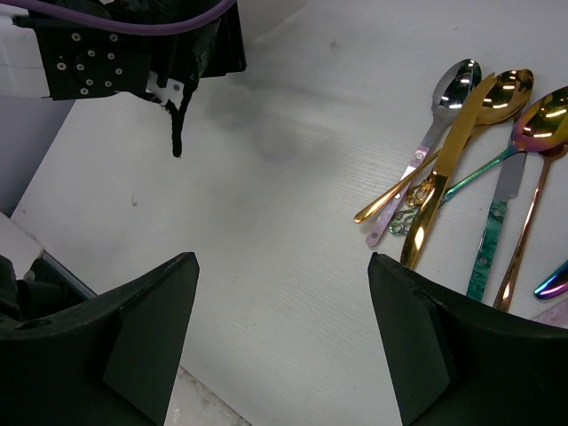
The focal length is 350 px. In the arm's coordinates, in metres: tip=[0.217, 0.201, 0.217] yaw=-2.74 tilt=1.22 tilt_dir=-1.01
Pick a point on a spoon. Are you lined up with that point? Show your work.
Spoon: pixel (508, 98)
Spot straight below the gripper: (374, 300)
Error right in the image ≈ 0.141 m
Error up in the image ≈ 0.174 m
Image right, in the arm's axes = (cos(yaw), sin(yaw)) = (cos(-2.74), sin(-2.74)) = (-0.920, -0.391)
Image up, in the arm's axes = (-sin(yaw), cos(yaw)) = (0.391, -0.920)
Move = error right × image right + error up × image up = 0.141 × (-0.920, -0.391) + 0.174 × (0.391, -0.920) = (-0.062, -0.215) m
Goal = tip + move = (0.217, 0.201) + (-0.062, -0.215) = (0.155, -0.014) m
Distance to move = √((-0.062)² + (-0.215)²) = 0.224 m
Lined up (within 0.02 m)? 0.224 ≥ 0.02, so no
